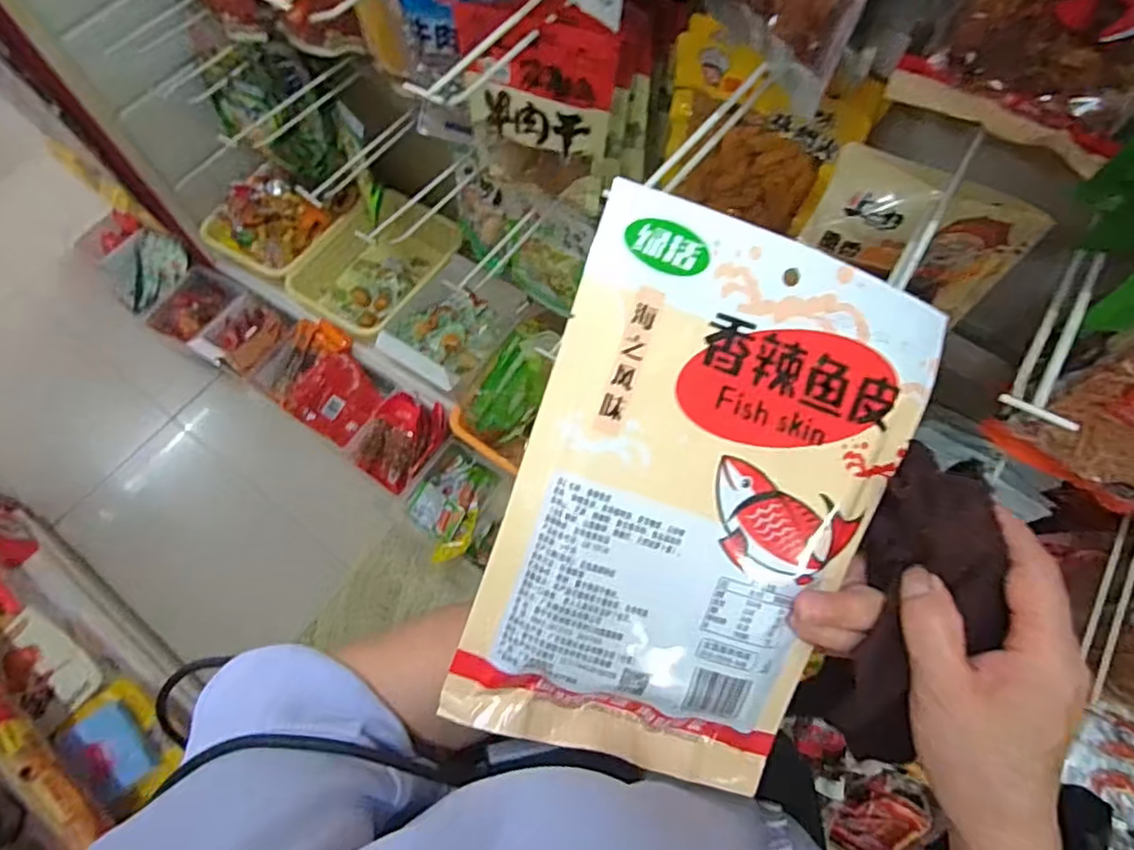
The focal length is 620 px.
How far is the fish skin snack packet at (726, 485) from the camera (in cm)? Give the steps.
Opposite edges: (792, 239), (617, 758)
Actual size ≈ 24.9 cm
Size in pixels = sqrt((792 - 617)^2 + (758 - 239)^2) = 548 px
Distance from the camera = focal length * actual size / size in pixels = 620 * 24.9 / 548 = 28.2 cm
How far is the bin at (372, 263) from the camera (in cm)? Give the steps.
Opposite edges: (320, 316), (428, 207)
Actual size ≈ 35.8 cm
Size in pixels = sqrt((428 - 320)^2 + (316 - 207)^2) = 153 px
Distance from the camera = focal length * actual size / size in pixels = 620 * 35.8 / 153 = 145.1 cm
